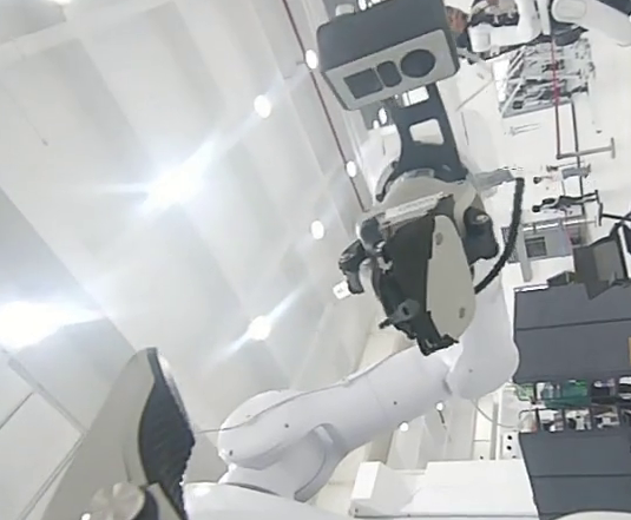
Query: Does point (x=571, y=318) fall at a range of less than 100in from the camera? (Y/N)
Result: N
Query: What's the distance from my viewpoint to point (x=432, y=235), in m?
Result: 0.230m
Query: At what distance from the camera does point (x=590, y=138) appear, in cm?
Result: 501.5cm
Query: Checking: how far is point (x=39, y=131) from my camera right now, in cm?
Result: 493.2cm
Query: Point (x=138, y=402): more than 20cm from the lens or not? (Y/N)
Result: N
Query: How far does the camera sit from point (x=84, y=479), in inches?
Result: 3.6in
